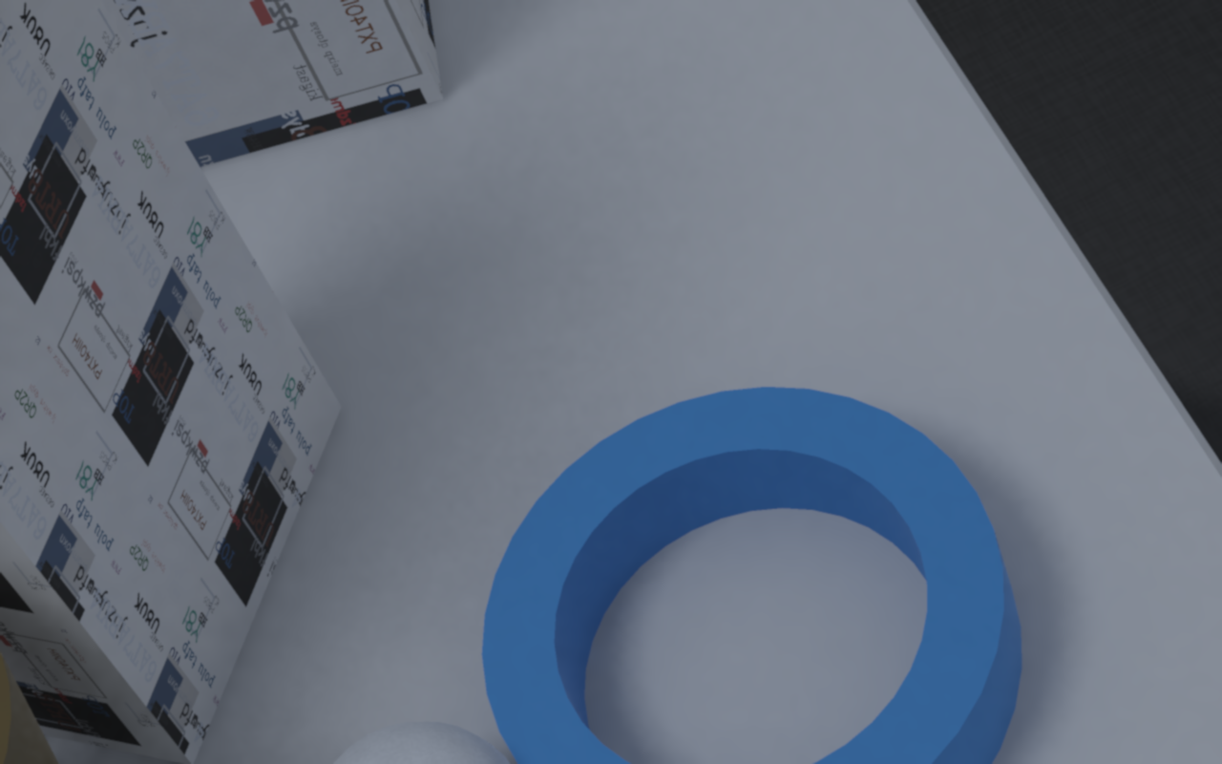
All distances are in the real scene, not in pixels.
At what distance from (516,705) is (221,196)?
0.181m

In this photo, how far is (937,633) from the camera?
0.638 metres

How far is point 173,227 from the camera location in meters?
0.654

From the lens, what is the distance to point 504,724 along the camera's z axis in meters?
0.652

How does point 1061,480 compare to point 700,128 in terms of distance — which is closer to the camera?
point 1061,480

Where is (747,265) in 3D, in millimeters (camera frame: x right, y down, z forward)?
(30, -26, 728)

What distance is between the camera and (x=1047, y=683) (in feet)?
2.144

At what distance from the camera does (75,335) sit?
62.6cm

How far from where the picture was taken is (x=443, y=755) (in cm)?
63.1

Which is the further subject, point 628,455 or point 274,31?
point 274,31

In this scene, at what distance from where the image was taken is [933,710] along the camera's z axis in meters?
0.629

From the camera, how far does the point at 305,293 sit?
756 mm

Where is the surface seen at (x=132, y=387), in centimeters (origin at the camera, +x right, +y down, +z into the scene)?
(-9.5, 0.1, 64.8)

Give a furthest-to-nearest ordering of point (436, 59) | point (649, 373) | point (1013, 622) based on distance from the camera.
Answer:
point (436, 59) → point (649, 373) → point (1013, 622)

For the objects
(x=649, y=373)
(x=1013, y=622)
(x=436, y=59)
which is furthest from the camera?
(x=436, y=59)

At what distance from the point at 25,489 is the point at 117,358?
38 millimetres

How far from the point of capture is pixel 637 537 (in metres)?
0.685

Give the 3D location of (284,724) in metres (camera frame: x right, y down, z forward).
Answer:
(-0.069, 0.072, 0.693)

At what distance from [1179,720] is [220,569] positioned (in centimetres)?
20.2

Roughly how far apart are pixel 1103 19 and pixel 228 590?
1027mm

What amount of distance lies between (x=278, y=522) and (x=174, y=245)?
83 millimetres

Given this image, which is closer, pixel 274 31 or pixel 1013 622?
pixel 1013 622

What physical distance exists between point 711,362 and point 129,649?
0.471 ft
